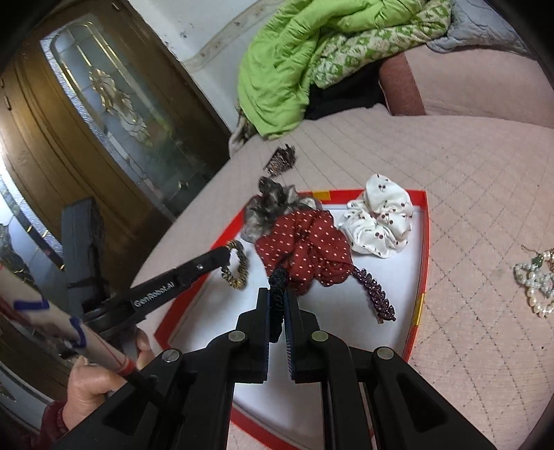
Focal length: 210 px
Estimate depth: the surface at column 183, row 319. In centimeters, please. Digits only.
26.1
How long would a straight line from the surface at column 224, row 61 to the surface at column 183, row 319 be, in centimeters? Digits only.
115.3
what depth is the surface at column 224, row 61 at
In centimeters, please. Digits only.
78.6
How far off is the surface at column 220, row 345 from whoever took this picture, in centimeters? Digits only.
7.4
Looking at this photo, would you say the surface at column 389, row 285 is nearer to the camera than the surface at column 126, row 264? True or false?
true
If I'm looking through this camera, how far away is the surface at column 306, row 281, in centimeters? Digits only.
18.5
